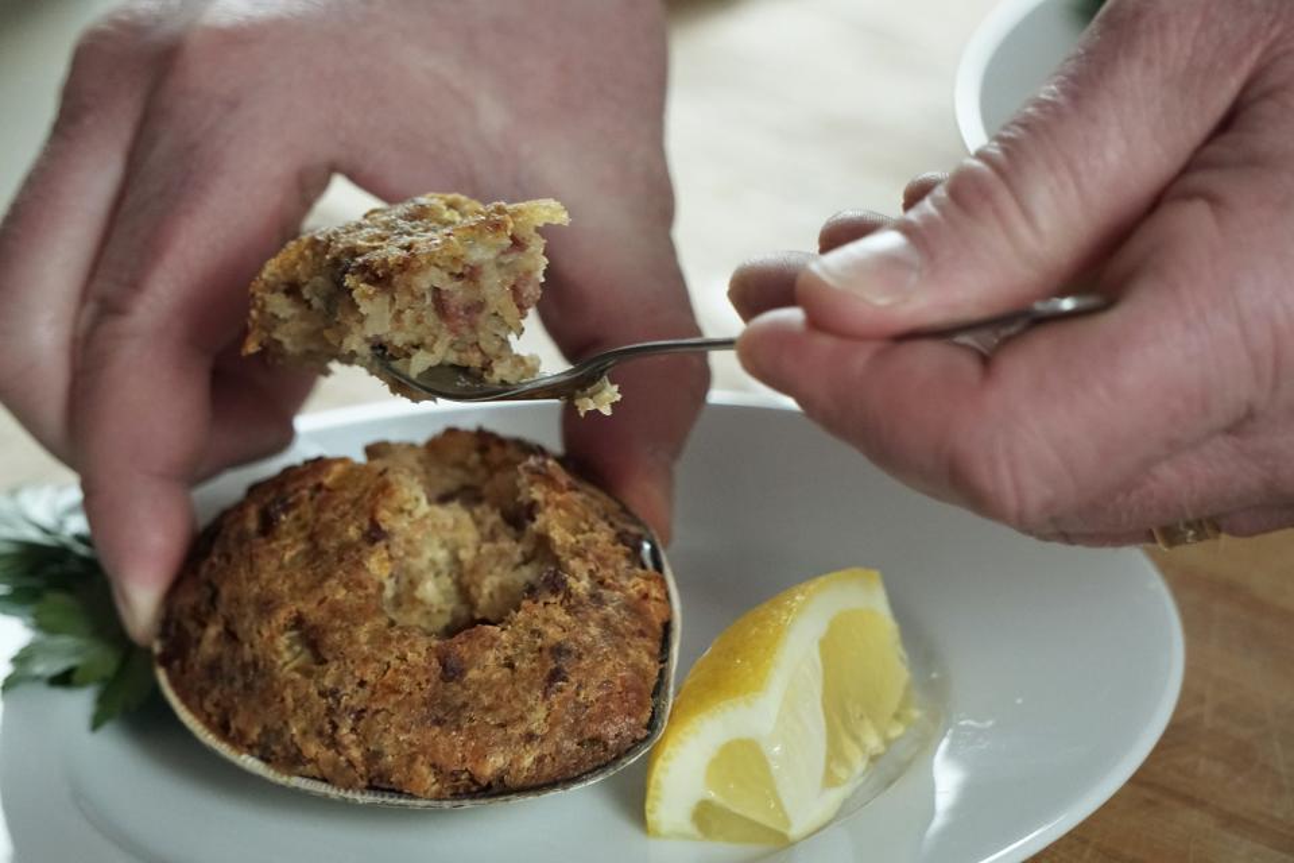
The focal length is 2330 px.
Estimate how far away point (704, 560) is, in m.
0.498
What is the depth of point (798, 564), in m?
0.492
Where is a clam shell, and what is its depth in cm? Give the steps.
Position in the image: (464, 801)
Edges: (209, 749), (670, 688)
Apparent size = √((670 − 209)² + (749 − 688)²) = 465 px
Real size ≈ 8.3 cm
Depth = focal length × real size / apparent size = 2330 × 8.3 / 465 = 41.6 cm
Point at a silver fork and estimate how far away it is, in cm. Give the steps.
Position in the image: (653, 348)
Edges: (383, 370), (1105, 305)
Apparent size = √((1105 − 383)² + (370 − 305)²) = 725 px
Real size ≈ 12.7 cm
Depth = focal length × real size / apparent size = 2330 × 12.7 / 725 = 40.8 cm
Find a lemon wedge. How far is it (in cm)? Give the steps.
Position in the image: (782, 715)
Edges: (674, 836), (884, 591)
Apparent size = √((884 − 674)² + (836 − 591)²) = 323 px
Real size ≈ 5.8 cm
Depth = focal length × real size / apparent size = 2330 × 5.8 / 323 = 41.8 cm
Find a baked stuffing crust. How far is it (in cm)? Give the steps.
Position in the image: (422, 620)
Edges: (163, 625), (669, 616)
Apparent size = √((669 − 163)² + (625 − 616)²) = 506 px
Real size ≈ 9.2 cm
Depth = focal length × real size / apparent size = 2330 × 9.2 / 506 = 42.4 cm
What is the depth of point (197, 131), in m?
0.483
